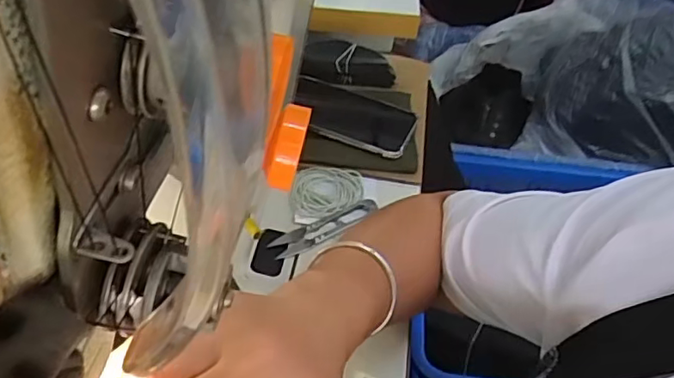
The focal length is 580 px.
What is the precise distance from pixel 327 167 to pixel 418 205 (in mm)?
177

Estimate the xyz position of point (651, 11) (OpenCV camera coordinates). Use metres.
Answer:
(0.534, -0.302, 0.978)

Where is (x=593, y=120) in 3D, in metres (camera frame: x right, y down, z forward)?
(0.454, -0.121, 1.018)

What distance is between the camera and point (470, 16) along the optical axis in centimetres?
138.8

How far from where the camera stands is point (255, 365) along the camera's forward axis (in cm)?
23.5

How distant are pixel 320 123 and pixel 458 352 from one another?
1.388ft

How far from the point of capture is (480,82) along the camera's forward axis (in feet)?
4.019

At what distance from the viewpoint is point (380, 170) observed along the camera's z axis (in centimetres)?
62.6

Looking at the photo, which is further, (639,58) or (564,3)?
(564,3)

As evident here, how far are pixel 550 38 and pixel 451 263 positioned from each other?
93.8 cm

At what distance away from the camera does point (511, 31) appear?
118.0cm

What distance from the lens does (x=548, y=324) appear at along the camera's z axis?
34.7 centimetres

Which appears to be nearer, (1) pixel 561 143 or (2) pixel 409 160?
(2) pixel 409 160

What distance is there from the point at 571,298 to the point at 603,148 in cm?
78.1

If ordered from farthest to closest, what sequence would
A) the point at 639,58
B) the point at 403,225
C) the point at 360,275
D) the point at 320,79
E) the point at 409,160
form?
the point at 639,58
the point at 320,79
the point at 409,160
the point at 403,225
the point at 360,275

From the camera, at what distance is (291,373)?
24.1 cm

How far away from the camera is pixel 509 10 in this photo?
4.676ft

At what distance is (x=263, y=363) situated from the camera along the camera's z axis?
23.7 centimetres

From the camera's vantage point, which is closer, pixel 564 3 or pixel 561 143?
pixel 561 143

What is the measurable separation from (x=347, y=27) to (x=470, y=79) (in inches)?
16.59

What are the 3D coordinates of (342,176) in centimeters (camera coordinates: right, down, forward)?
(0.6, -1.3, 62.2)

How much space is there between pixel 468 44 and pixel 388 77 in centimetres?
55.5

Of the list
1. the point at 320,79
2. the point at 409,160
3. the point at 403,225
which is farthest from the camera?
the point at 320,79
